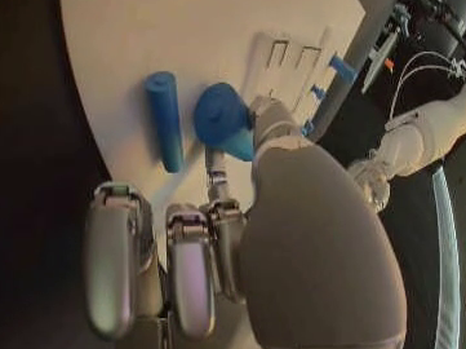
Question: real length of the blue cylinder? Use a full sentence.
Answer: The span of the blue cylinder along its longest direction is 5.0 cm.

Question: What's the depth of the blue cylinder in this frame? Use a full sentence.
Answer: From the look of it, the blue cylinder is 7.9 cm from the camera.

